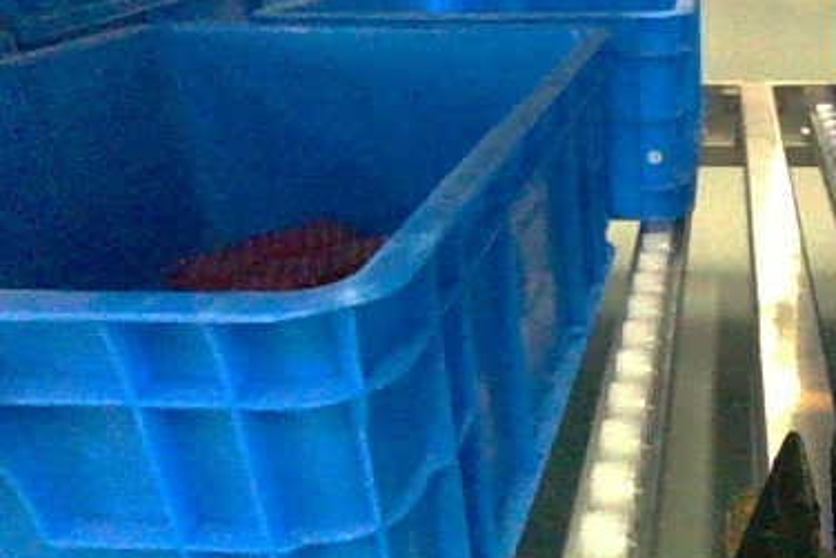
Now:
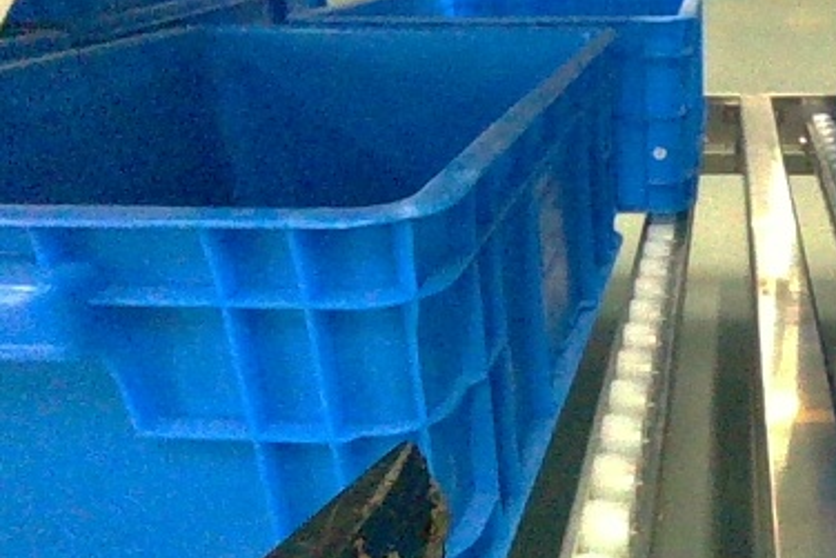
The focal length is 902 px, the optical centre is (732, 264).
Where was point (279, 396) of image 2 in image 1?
[206, 503]
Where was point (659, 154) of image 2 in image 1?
[654, 158]
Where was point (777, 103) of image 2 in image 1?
[778, 92]
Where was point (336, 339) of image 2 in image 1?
[271, 441]
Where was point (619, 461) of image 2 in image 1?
[609, 519]
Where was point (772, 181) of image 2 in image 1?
[773, 178]
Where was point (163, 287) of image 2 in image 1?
[62, 384]
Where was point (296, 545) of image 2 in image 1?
on the gripper
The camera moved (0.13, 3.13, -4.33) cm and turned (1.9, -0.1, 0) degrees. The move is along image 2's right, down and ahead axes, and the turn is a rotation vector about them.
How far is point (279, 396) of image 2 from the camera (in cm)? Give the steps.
Same point in image 1: (206, 503)
Lens distortion: small
With the camera's turn undone = (206, 503) rotated by (-1.9, 0.1, 0) degrees = (203, 535)
Parallax in y = 535 - 396 = 139 px
Pixels from centre = 535 - 264 = 271 px
Depth = (focal length · move down - pixels from centre · move ahead) / parallax = (902 · 3.13 - 271 · (-4.33)) / 139 = (2823.26 - (-1173.43)) / 139 = 3996.69 / 139 = 28.8 cm
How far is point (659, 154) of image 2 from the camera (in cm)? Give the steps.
Same point in image 1: (654, 158)
Lens distortion: small
With the camera's turn undone = (654, 158) rotated by (-1.9, 0.1, 0) degrees = (656, 188)
Parallax in y = 188 - 154 = 34 px
Pixels from centre = 188 - 264 = -76 px
Depth = (focal length · move down - pixels from centre · move ahead) / parallax = (902 · 3.13 - (-76) · (-4.33)) / 34 = (2823.26 - 329.08) / 34 = 2494.18 / 34 = 73.4 cm
